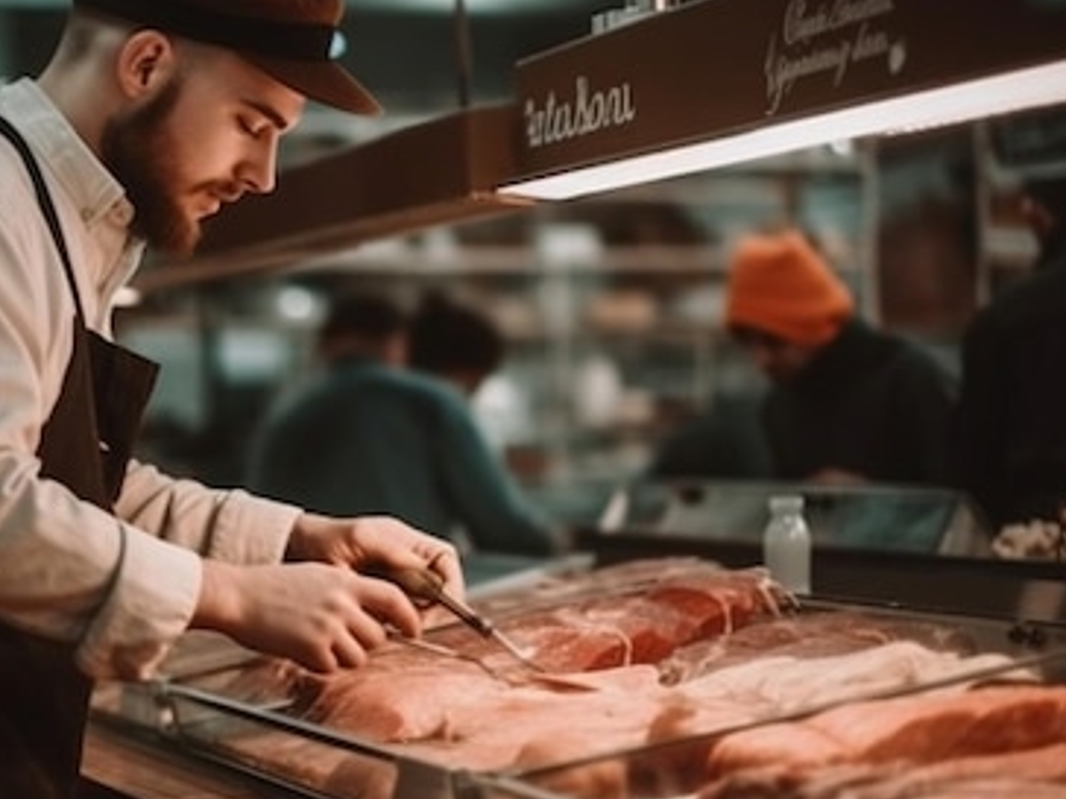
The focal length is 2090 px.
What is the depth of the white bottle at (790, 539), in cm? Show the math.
Endpoints: (789, 493), (789, 592)
Physical span ≈ 16.8 cm
Span in the image = 592 - 493 = 99 px
Depth = focal length * physical span / span in the image = 2090 * 16.8 / 99 = 354.7 cm
